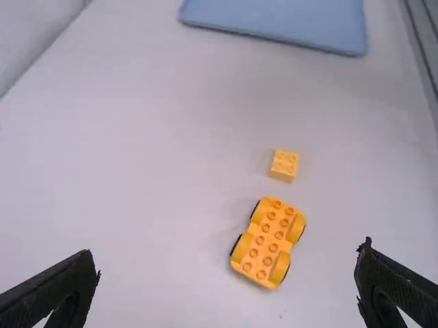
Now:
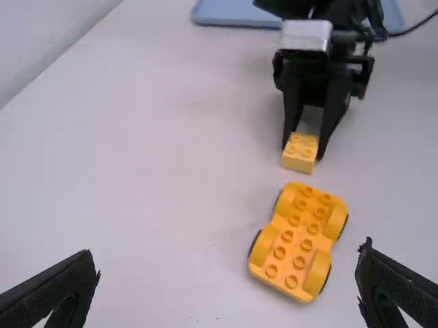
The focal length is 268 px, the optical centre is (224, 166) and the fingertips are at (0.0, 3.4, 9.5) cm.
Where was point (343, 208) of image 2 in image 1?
[302, 218]
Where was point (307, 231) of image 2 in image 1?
[274, 236]
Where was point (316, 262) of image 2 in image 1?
[280, 260]
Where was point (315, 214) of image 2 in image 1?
[281, 223]
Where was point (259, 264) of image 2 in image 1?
[238, 261]
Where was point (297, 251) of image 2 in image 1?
[266, 251]
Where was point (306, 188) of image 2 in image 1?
[276, 202]
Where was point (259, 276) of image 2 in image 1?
[237, 270]
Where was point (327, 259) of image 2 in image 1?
[288, 258]
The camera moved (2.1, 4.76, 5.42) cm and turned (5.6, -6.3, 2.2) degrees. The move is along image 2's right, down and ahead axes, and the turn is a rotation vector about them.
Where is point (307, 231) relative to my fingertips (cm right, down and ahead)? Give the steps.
In image 1: (274, 236)
Lens distortion: small
Without the rotation = (274, 236) rotated by (-5.6, 6.3, -2.2) degrees = (311, 265)
Disparity in y = 265 - 231 = 34 px
Pixels from centre = 265 - 166 = 99 px
Depth = (focal length * move down - pixels from centre * move ahead) / disparity = (268 * 4.76 - 99 * 5.42) / 34 = (1275.68 - 536.58) / 34 = 739.1 / 34 = 21.7 cm
Right of the camera = (x - centre x) * depth / focal length = (307 - 224) * 21.7 / 268 = 6.7 cm
Down from the camera = (y - centre y) * depth / focal length = (231 - 166) * 21.7 / 268 = 5.3 cm
From the fingertips = (right, down, depth) - fingertips = (6.7, 5.3, 21.7) - (0.0, 3.4, 9.5) = (6.7, 1.9, 12.2) cm
Between the fingers? no
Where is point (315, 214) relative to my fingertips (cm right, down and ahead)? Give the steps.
In image 1: (281, 223)
Lens distortion: small
Without the rotation = (281, 223) rotated by (-5.6, 6.3, -2.2) degrees = (317, 250)
Disparity in y = 250 - 214 = 36 px
Pixels from centre = 250 - 166 = 84 px
Depth = (focal length * move down - pixels from centre * move ahead) / disparity = (268 * 4.76 - 84 * 5.42) / 36 = (1275.68 - 455.28) / 36 = 820.4 / 36 = 22.8 cm
Right of the camera = (x - centre x) * depth / focal length = (315 - 224) * 22.8 / 268 = 7.7 cm
Down from the camera = (y - centre y) * depth / focal length = (214 - 166) * 22.8 / 268 = 4.1 cm
From the fingertips = (right, down, depth) - fingertips = (7.7, 4.1, 22.8) - (0.0, 3.4, 9.5) = (7.7, 0.7, 13.3) cm
Between the fingers? no
